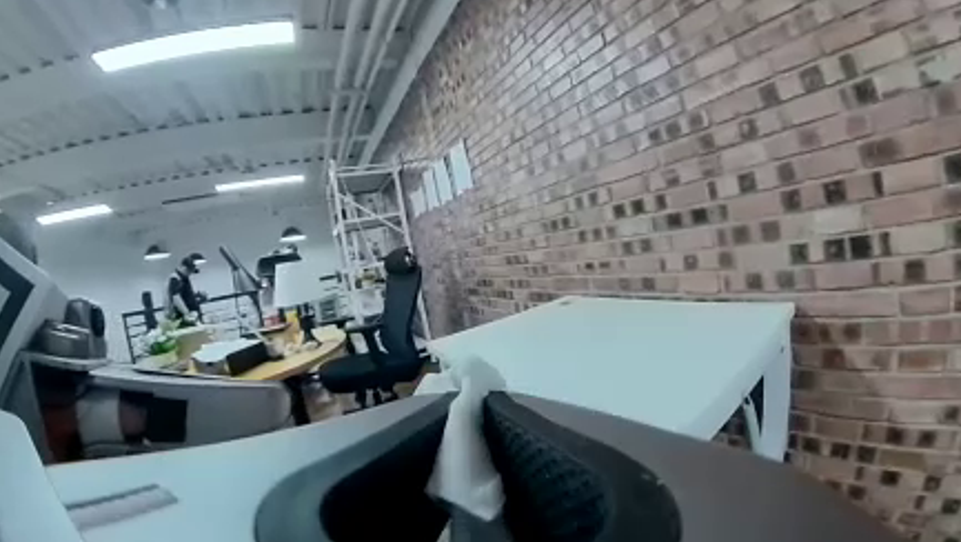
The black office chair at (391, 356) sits 190 cm from the camera.
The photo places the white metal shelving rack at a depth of 357 cm.
